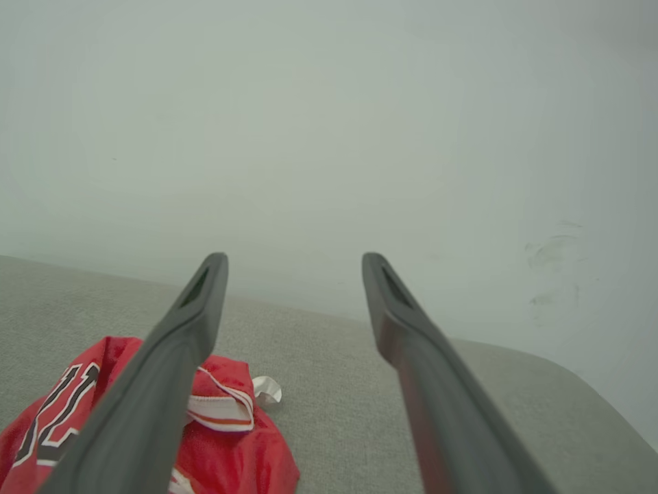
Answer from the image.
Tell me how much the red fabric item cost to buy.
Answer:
I can't tell what it cost from the photo.
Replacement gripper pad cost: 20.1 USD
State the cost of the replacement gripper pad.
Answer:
The replacement gripper pad costs 20.1 USD.
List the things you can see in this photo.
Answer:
Two gray gripper fingers, a crumpled red jersey with white trim, a small crumpled white item, a gray surface and a pale wall are in view.
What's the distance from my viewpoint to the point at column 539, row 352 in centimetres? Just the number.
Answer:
69.7
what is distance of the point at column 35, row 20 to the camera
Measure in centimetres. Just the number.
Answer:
54.9
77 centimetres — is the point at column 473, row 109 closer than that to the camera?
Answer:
Yes
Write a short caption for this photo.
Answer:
Gripper above a crumpled red jersey
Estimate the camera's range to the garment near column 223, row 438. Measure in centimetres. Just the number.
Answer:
23.0
